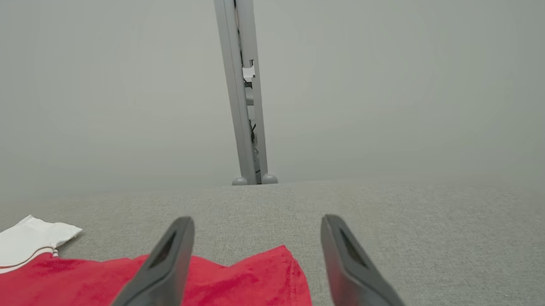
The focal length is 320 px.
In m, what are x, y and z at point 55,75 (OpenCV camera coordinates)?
(-0.472, -0.170, 0.686)

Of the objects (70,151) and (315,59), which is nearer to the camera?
(315,59)

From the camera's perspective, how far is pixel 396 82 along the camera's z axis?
0.692 m

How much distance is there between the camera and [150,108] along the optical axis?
2.342 feet

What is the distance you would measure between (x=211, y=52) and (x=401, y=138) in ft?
1.480

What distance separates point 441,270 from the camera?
280 millimetres

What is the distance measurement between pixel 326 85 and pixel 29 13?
2.031ft

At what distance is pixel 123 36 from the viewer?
2.157 feet

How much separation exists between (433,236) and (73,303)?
13.70 inches

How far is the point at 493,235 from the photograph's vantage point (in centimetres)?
32.6

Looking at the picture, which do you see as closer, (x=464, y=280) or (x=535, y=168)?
(x=464, y=280)

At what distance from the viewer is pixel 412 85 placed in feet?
2.274

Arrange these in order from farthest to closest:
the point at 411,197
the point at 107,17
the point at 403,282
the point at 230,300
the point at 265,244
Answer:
1. the point at 107,17
2. the point at 411,197
3. the point at 265,244
4. the point at 403,282
5. the point at 230,300

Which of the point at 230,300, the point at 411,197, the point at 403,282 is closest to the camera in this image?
the point at 230,300

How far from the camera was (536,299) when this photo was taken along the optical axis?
0.810ft

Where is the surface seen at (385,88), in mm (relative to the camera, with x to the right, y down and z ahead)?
(232, -132, 696)

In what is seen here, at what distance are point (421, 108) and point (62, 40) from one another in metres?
0.764

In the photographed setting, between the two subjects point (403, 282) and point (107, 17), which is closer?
point (403, 282)

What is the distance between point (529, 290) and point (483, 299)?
4.4cm

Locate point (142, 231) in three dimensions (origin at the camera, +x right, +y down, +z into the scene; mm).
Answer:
(-154, 93, 358)

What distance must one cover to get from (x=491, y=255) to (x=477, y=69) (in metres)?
0.502

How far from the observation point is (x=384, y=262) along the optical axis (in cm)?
29.0

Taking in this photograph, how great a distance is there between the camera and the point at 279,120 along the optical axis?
72.8 centimetres
